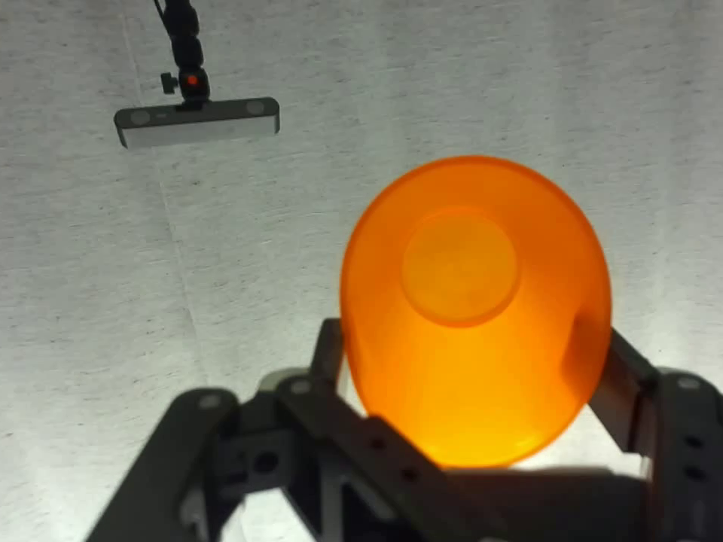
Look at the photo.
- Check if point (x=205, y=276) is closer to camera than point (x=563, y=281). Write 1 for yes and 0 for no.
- 0
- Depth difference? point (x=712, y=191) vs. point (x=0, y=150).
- 222 mm
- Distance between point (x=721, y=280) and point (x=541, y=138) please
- 565 mm
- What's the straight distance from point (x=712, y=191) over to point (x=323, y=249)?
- 862 mm
